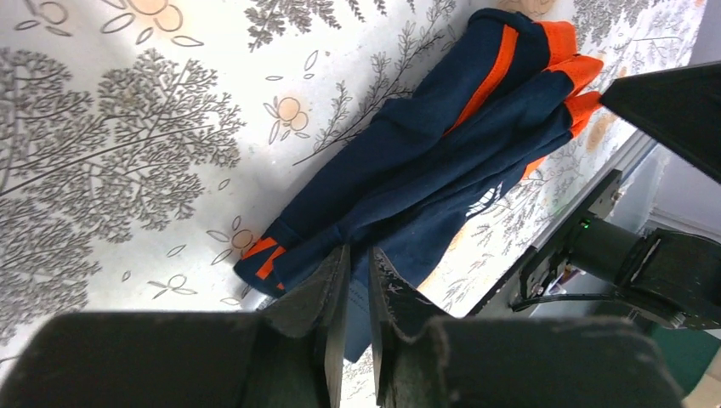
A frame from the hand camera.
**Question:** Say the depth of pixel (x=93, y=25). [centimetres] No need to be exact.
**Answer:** 10cm from the camera.

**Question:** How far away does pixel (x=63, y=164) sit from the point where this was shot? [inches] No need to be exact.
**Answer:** I'd estimate 4in.

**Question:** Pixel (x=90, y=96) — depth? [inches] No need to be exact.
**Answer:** I'd estimate 4in.

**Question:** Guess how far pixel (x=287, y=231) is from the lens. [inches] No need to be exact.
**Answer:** Looks like 6in.

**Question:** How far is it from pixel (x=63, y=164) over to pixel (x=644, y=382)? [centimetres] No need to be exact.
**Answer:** Close to 15cm.

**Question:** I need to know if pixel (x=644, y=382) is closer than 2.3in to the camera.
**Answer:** Yes.

